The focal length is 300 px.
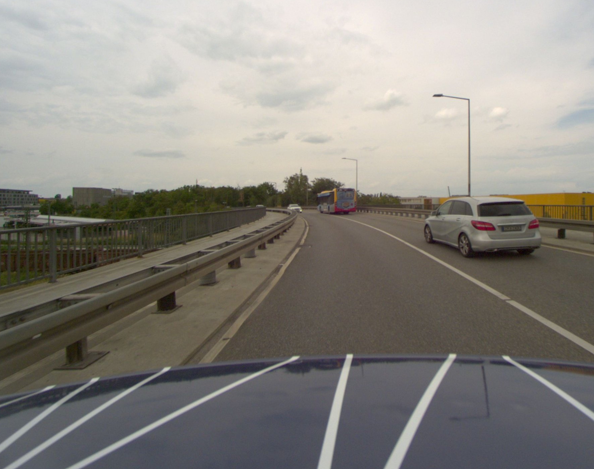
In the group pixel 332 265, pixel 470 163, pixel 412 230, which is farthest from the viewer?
pixel 470 163

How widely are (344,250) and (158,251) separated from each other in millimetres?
5514

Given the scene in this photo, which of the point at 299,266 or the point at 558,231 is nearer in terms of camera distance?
the point at 558,231

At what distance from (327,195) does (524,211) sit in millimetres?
33956

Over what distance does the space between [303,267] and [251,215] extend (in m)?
13.6

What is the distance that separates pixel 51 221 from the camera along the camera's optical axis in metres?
72.5

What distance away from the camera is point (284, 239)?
13.3 m

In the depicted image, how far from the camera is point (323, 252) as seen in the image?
10213 mm

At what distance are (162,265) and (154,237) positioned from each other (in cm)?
129

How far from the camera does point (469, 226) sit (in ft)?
22.3

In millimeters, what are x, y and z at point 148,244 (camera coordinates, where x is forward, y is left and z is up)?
(9000, 3832, -206)

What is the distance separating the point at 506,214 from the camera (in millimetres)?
5683

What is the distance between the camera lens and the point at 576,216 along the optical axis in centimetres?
1047

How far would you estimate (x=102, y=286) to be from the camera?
6.60 meters

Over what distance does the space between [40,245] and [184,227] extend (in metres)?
4.88

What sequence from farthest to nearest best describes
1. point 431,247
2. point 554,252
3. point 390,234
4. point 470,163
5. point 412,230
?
1. point 470,163
2. point 412,230
3. point 390,234
4. point 431,247
5. point 554,252

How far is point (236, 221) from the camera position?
17016mm

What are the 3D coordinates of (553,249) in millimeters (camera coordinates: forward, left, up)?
(5382, -5151, -346)

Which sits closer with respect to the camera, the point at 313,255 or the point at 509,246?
the point at 509,246

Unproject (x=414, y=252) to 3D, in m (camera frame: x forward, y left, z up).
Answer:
(9.09, -3.69, -0.58)

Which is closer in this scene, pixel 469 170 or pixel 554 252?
pixel 554 252

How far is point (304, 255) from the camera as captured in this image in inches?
386

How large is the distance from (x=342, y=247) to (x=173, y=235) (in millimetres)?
5488
